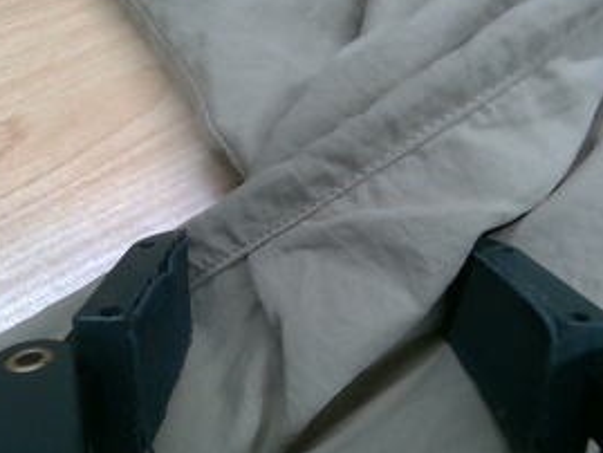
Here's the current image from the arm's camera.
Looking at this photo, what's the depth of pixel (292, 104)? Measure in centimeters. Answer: About 11.4 centimeters
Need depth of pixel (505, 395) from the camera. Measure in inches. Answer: About 3.2 inches
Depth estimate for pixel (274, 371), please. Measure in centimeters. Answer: About 8.7 centimeters
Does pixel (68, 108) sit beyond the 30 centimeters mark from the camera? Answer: No
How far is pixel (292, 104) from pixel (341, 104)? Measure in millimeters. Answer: About 16 millimeters
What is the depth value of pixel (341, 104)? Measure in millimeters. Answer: About 102 millimeters
